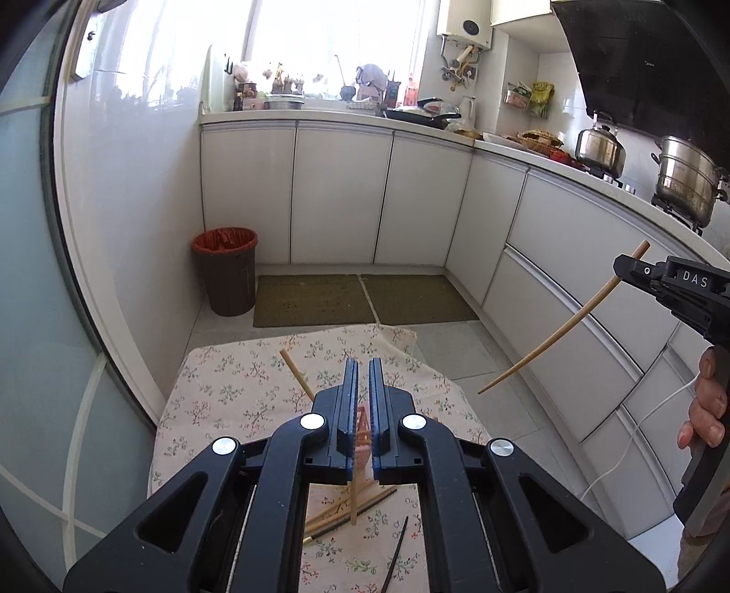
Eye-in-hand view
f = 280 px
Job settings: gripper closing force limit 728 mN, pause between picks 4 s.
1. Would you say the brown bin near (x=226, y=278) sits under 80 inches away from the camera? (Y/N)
Y
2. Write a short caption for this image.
Grippers handling sticks over a floral cloth in a kitchen.
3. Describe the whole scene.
A kitchen with white cabinets has a counter holding pots, a pan and other kitchen items beneath a bright window, with a dark bin and mats on the floor below. In the foreground, a black gripper is above a floral cloth with several sticks on it. On the right, a hand holds another black gripper that has a wooden stick in its jaws.
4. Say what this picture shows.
A dark two-fingered gripper is over a floral cloth with sticks on it in a white kitchen, while a hand-held gripper on the right holds a wooden stick.
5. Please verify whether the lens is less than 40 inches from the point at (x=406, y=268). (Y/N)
N
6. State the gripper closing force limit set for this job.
The gripper closing force limit is 728 mN.
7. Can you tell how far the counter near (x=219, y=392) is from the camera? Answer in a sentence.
The counter near (x=219, y=392) has a depth from the camera of 18.7 inches.
